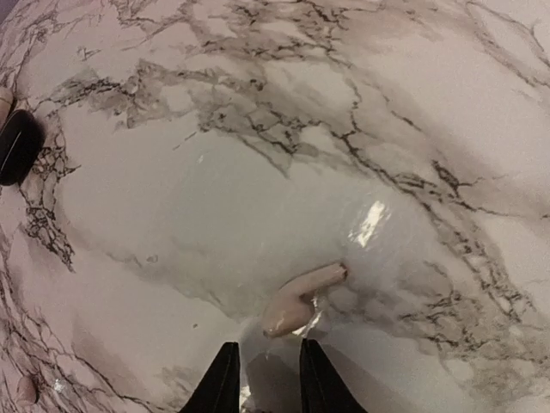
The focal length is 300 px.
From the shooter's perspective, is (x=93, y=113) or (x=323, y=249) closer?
(x=323, y=249)

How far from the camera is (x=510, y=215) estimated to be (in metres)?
0.086

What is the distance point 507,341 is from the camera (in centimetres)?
7.7

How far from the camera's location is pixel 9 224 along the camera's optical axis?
15.7 cm

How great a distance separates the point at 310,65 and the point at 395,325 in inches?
4.34

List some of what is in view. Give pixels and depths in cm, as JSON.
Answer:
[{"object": "earbud", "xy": [302, 294], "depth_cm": 10.0}]

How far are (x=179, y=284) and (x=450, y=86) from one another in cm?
14.1

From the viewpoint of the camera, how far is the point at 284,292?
0.102m

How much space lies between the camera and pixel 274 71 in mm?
124

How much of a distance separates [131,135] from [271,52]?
0.081 metres

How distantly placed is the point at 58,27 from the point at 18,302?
253 millimetres

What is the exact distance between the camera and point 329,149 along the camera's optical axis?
0.110m

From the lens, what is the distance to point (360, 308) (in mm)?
95

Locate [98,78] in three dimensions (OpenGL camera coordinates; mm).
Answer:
(-110, 81, -158)

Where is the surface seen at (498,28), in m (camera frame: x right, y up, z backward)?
(0.119, 0.090, -0.101)

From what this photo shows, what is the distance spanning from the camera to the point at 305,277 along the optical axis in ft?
0.334
